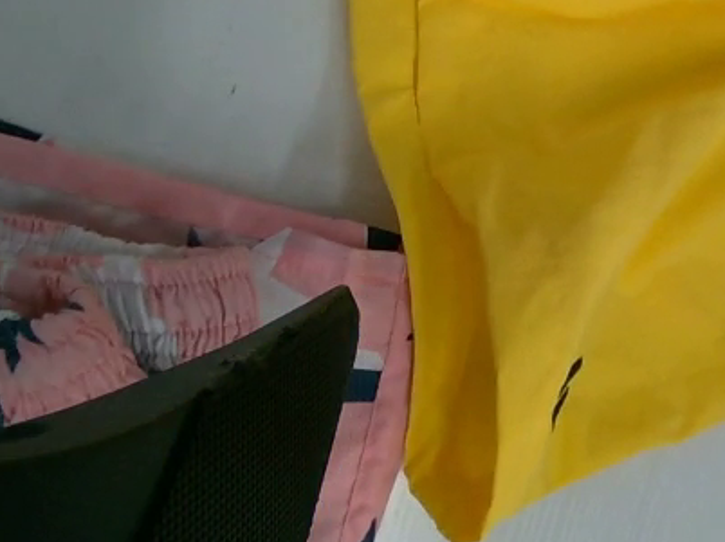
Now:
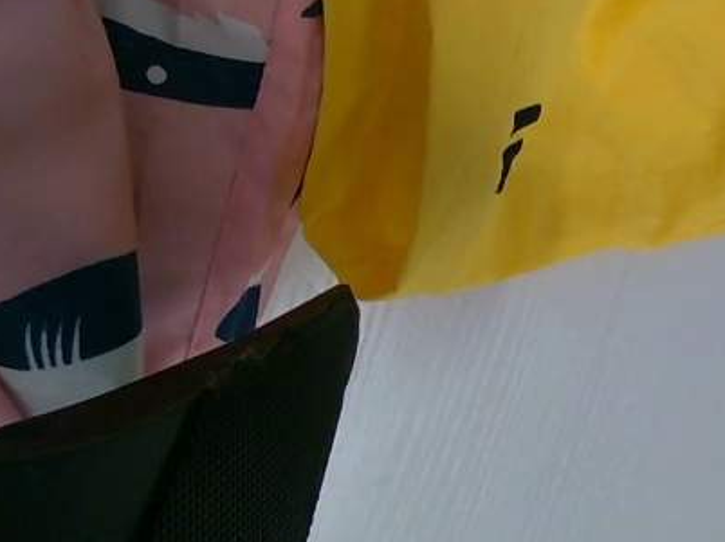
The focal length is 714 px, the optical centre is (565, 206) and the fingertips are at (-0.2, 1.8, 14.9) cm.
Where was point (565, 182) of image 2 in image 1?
[604, 404]
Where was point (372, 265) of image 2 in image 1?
[462, 508]
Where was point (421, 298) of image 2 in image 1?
[498, 523]
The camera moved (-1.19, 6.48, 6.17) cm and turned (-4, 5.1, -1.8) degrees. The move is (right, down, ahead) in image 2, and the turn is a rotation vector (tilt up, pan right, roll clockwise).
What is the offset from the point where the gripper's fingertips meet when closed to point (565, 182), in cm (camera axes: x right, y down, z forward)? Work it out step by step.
Same point in image 1: (604, 404)
Lens distortion: small
Without the rotation = (604, 404) rotated by (4, -5.1, 1.8) degrees = (535, 351)
Disparity in y = 351 − 182 = 169 px
Pixels from centre = 351 − 206 = 145 px
Depth = (focal length × move down − pixels from centre × move ahead) / disparity = (714 × 6.48 − 145 × 6.17) / 169 = (4626.72 − 894.65) / 169 = 3732.07 / 169 = 22.1 cm
Right of the camera = (x − centre x) × depth / focal length = (565 − 565) × 22.1 / 714 = 0.0 cm
Down from the camera = (y − centre y) × depth / focal length = (182 − 206) × 22.1 / 714 = -0.7 cm
Offset = (right, down, depth) − fingertips = (0.0, -0.7, 22.1) − (-0.2, 1.8, 14.9) = (0.2, -2.5, 7.2) cm
Is that point where the fingertips would close? no
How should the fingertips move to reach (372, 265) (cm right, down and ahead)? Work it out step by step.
Same point in image 1: (462, 508)
Lens distortion: small
Without the rotation = (462, 508) rotated by (4, -5.1, 1.8) degrees = (391, 451)
Disparity in y = 451 − 265 = 186 px
Pixels from centre = 451 − 206 = 245 px
Depth = (focal length × move down − pixels from centre × move ahead) / disparity = (714 × 6.48 − 245 × 6.17) / 186 = (4626.72 − 1511.65) / 186 = 3115.07 / 186 = 16.7 cm
Right of the camera = (x − centre x) × depth / focal length = (372 − 565) × 16.7 / 714 = -4.5 cm
Down from the camera = (y − centre y) × depth / focal length = (265 − 206) × 16.7 / 714 = 1.4 cm
Offset = (right, down, depth) − fingertips = (-4.5, 1.4, 16.7) − (-0.2, 1.8, 14.9) = (-4.3, -0.4, 1.8) cm
Is that point where the fingertips would close? maybe
